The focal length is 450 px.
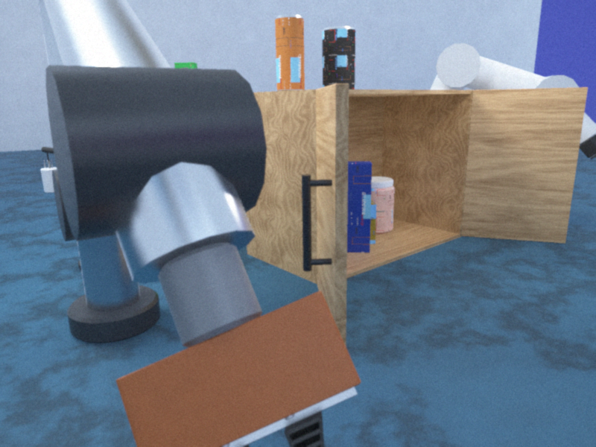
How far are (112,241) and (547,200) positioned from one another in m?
0.846

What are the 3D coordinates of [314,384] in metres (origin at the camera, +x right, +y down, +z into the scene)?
(0.008, 0.078, 0.217)

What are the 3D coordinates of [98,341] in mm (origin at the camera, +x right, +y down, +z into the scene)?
(-259, 154, 581)

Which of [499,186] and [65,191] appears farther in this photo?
[499,186]

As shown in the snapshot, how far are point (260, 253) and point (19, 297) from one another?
41.5 centimetres

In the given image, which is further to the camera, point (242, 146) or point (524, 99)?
point (524, 99)

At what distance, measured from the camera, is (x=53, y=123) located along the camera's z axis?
0.814 feet

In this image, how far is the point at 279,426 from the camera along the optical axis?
0.224m

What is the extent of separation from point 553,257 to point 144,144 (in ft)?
2.870

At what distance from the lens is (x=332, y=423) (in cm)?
43.2

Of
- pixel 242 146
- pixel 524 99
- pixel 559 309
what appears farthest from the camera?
pixel 524 99

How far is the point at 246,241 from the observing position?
263 mm

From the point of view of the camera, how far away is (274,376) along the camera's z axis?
218 millimetres

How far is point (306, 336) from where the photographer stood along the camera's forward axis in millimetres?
222

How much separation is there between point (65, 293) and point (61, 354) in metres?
0.208

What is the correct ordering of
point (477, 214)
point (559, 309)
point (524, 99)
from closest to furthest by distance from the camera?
point (559, 309) < point (524, 99) < point (477, 214)

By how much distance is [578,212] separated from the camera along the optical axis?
3.954 feet

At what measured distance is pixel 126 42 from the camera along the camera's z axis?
0.950 feet

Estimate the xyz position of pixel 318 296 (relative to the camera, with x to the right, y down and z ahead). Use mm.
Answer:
(10, 37, 226)

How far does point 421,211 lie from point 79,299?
762 millimetres

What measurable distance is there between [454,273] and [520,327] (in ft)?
0.654

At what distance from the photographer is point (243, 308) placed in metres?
0.227

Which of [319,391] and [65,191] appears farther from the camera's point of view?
[65,191]
